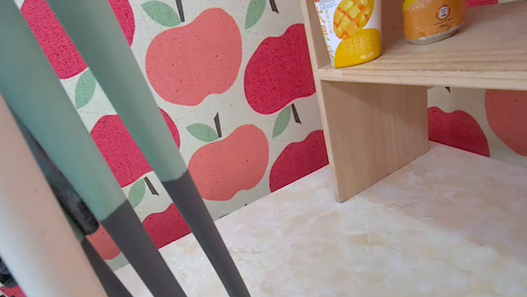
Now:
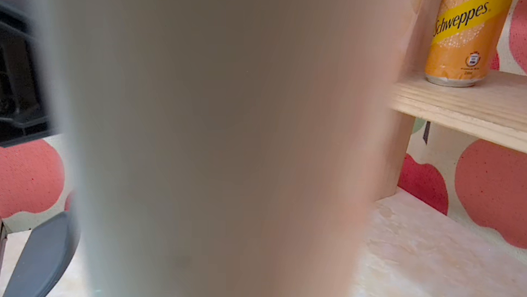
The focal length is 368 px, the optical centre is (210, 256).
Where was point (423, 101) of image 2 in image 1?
[399, 68]
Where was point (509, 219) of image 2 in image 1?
out of view
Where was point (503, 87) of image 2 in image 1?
[487, 24]
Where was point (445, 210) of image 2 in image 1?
[486, 150]
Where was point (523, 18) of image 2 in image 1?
out of view
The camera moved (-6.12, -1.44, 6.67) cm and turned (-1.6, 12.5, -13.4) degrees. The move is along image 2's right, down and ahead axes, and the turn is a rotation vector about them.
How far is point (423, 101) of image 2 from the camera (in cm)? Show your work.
Same point in image 1: (399, 68)
Lens distortion: small, but non-square pixels can throw off triangulation
Depth by eye ≈ 38.6 cm
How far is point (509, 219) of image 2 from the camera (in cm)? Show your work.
Same point in image 1: out of view, so can't triangulate
Depth by eye ≈ 55.9 cm
